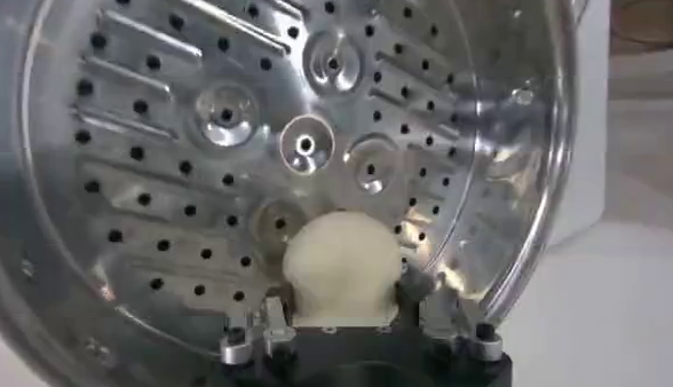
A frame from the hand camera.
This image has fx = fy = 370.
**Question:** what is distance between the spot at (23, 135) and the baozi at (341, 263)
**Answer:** Roughly 15.1 cm.

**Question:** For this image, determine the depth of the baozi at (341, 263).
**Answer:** Roughly 18.1 cm.

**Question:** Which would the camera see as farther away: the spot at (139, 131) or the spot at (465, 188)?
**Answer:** The spot at (465, 188).

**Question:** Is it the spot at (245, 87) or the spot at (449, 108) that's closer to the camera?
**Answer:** The spot at (245, 87).

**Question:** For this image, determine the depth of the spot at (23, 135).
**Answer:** Roughly 15.7 cm.

